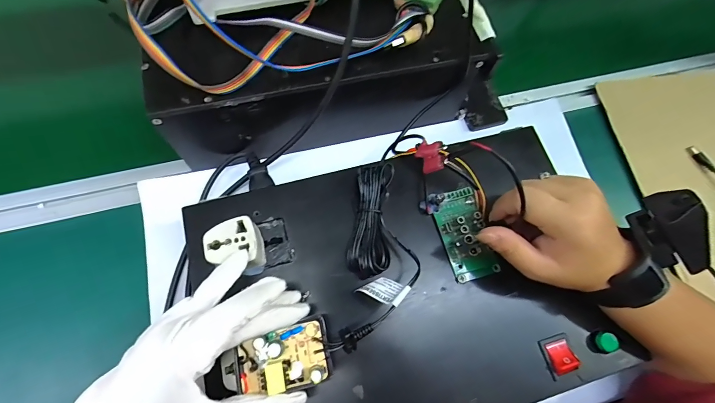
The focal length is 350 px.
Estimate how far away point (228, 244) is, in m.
0.26
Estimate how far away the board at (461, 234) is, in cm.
30.1
